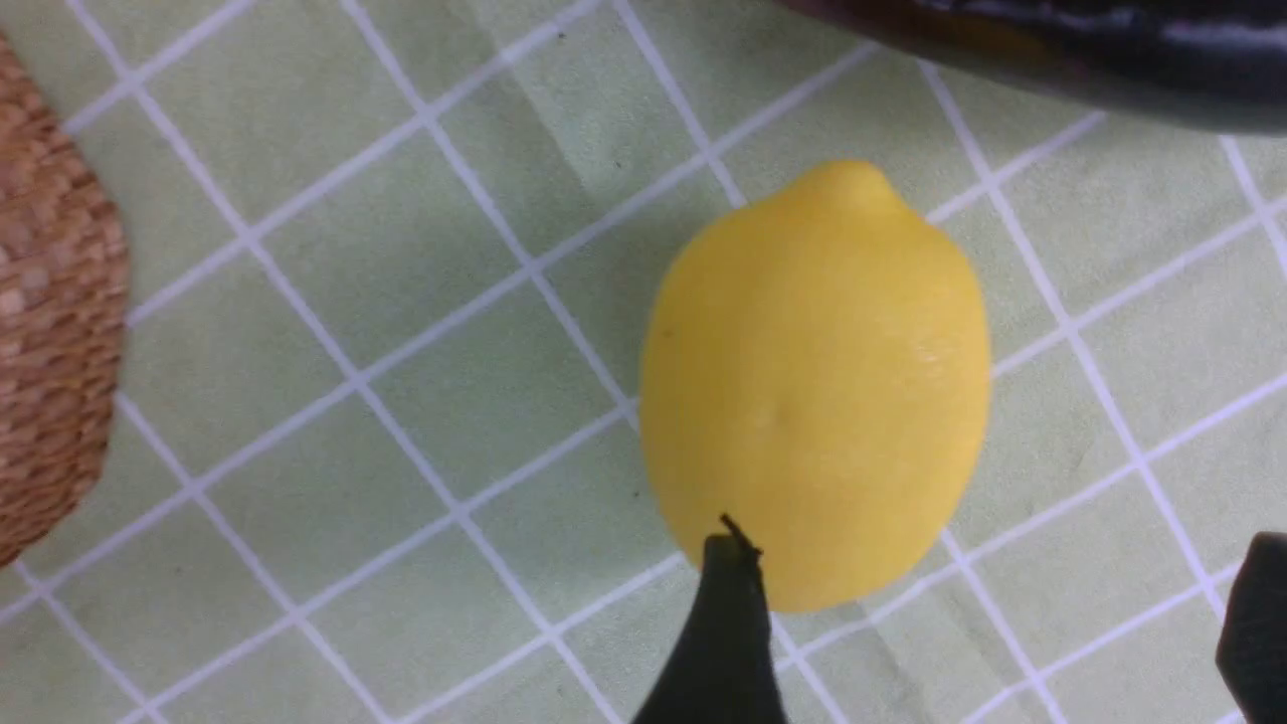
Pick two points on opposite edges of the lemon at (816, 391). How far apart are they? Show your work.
True size: about 7.4 cm
Opposite edges: (725, 216), (909, 568)
Apparent size = sqrt((909 - 725)^2 + (568 - 216)^2) = 397 px
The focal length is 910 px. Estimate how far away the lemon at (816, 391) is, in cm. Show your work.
Depth = focal length * true size / apparent size = 910 * 7.4 / 397 = 17.0 cm
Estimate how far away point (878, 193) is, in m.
0.156
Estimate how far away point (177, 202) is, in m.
0.199
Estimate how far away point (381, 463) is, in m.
0.212
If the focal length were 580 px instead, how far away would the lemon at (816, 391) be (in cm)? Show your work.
Depth = focal length * true size / apparent size = 580 * 7.4 / 397 = 10.8 cm
